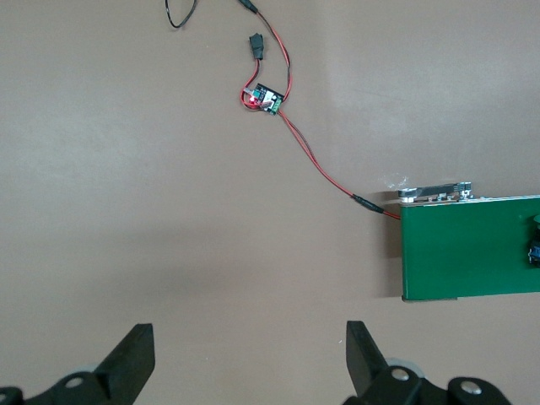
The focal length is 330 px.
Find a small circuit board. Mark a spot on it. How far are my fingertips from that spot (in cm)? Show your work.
Where the fingertips would meet: pixel (252, 329), depth ≈ 16.4 cm
Small circuit board: pixel (268, 99), depth ≈ 53.5 cm
Forward = object depth - fingertip depth = 53.5 - 16.4 = 37.1 cm
Right of the fingertips ≈ 0.4 cm
Down from the fingertips ≈ -23.8 cm
Total distance = sqrt(forward^2 + right^2 + down^2) = sqrt(37.1^2 + 0.4^2 + (-23.8)^2) = 44.1 cm
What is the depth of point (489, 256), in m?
0.492
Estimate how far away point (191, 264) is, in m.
0.586
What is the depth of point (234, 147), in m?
0.557
